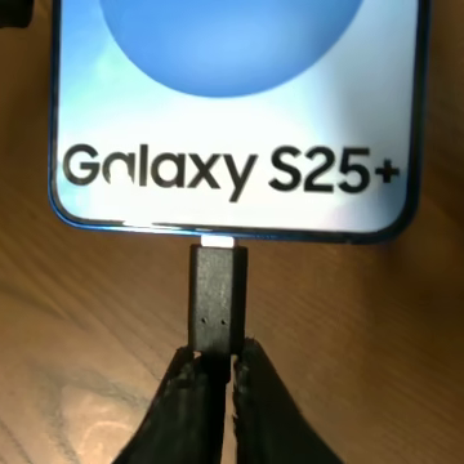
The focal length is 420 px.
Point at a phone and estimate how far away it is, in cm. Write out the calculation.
Pixel: (236, 124)
Edges: (51, 113), (421, 121)
Span in pixels = sqrt((421 - 51)^2 + (121 - 113)^2) = 370 px
Real span ≈ 6.8 cm
Depth = focal length * real span / span in pixels = 420 * 6.8 / 370 = 7.7 cm
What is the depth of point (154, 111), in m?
0.078
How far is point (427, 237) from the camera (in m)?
0.257
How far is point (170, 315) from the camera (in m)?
0.265
